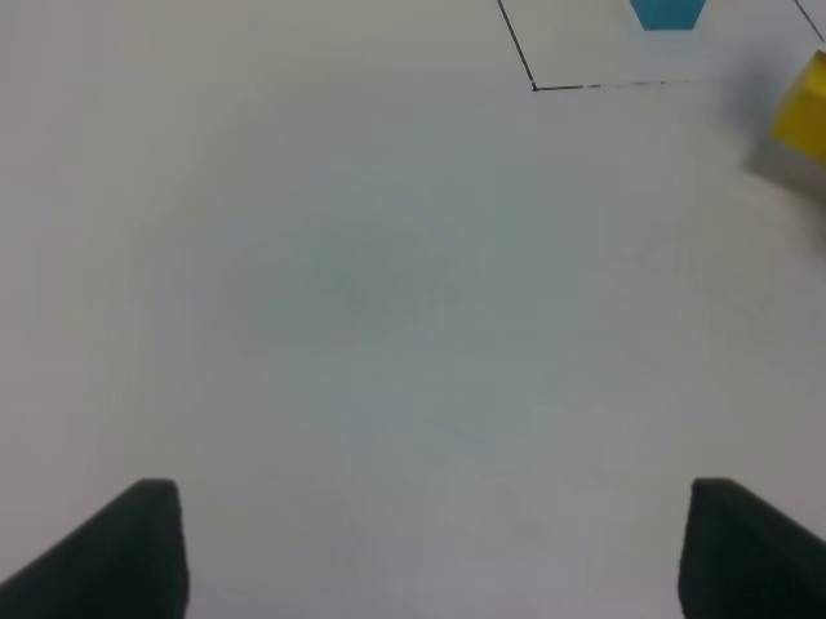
Q: Tell me how much farther the gripper must advance to line up with the yellow block at pixel x=798, y=128. Give it in cm.
A: In the pointing direction, the distance still to close between the jaws and the yellow block at pixel x=798, y=128 is 36.7 cm.
Q: quick check: the yellow block at pixel x=798, y=128 left or right of the tool tip
A: The yellow block at pixel x=798, y=128 lies to the gripper's right.
